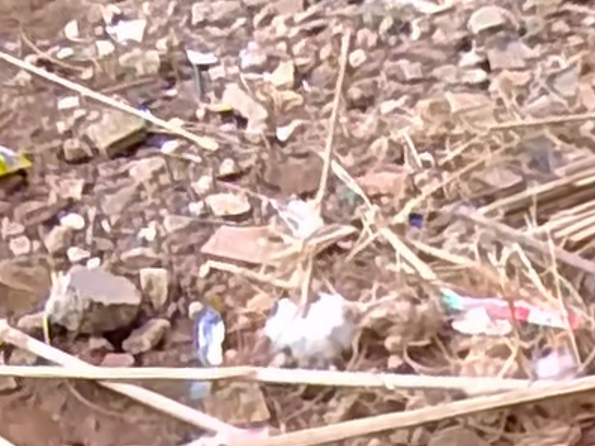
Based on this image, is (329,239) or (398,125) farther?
(398,125)

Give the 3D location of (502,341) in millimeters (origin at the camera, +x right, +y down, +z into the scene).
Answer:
(218, 127, 1079)

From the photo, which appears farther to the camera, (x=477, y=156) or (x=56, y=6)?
(x=56, y=6)

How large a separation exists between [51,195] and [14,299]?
0.197m

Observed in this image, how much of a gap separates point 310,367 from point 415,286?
0.555ft

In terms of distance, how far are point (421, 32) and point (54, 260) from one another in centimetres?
74.3

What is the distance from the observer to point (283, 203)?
130.6 centimetres

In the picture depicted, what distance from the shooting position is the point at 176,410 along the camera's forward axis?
1.035 metres

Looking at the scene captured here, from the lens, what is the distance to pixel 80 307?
1.099 m

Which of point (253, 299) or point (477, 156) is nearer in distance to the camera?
point (253, 299)

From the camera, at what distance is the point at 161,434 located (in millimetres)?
1025

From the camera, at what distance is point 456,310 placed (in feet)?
3.679

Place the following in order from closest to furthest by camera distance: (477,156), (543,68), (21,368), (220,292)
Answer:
(21,368)
(220,292)
(477,156)
(543,68)

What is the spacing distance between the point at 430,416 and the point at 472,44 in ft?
2.637

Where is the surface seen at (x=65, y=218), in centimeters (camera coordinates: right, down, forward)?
(-29.1, -0.5, 127.0)

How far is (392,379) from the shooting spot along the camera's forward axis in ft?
3.424

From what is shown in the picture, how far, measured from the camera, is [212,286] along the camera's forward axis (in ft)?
3.880

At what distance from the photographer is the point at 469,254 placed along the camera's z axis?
1220 millimetres

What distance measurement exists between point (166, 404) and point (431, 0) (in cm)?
98.8

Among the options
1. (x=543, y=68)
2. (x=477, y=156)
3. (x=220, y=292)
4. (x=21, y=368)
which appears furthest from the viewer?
(x=543, y=68)

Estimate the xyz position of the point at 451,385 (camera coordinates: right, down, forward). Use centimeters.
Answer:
(15.7, 16.5, 102.8)

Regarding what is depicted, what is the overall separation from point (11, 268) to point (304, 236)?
1.156 feet

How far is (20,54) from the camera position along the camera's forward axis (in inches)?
62.81
